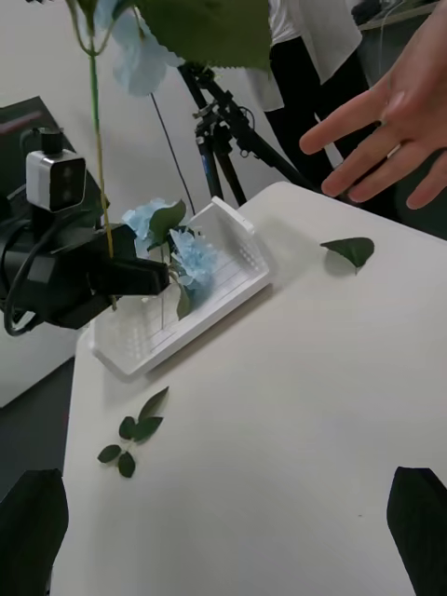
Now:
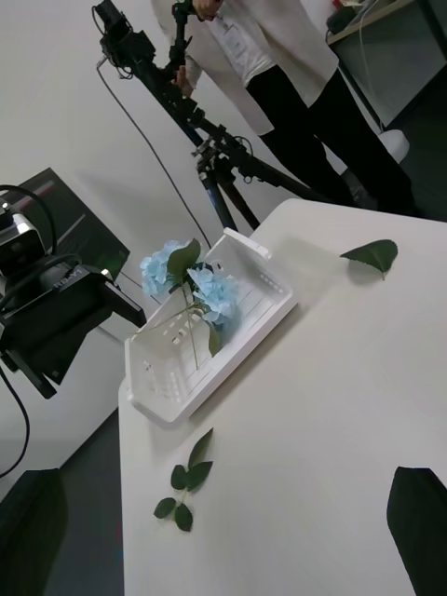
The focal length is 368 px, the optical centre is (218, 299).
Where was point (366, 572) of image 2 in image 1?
[289, 528]
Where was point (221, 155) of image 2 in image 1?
[222, 123]
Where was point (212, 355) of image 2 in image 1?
[179, 318]
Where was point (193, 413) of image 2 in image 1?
[151, 370]
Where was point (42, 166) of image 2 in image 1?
[31, 93]
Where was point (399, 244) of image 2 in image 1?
[377, 244]
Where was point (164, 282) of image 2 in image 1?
[144, 239]
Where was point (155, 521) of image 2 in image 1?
[97, 464]
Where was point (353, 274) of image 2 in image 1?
[329, 264]
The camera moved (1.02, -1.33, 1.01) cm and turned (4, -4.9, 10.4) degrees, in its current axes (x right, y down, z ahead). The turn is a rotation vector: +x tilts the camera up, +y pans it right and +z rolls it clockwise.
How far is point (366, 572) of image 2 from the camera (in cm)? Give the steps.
Same point in image 1: (289, 528)
Lens distortion: too large to triangulate
Estimated depth ≈ 33.6 cm
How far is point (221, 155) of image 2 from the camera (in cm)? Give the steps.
Same point in image 1: (222, 123)
Lens distortion: small
Without the rotation = (222, 123) rotated by (-4, 4.9, -10.4) degrees = (224, 153)
Shift in x = 224 − 221 = 3 px, too small to triangulate
Estimated depth ≈ 117.5 cm
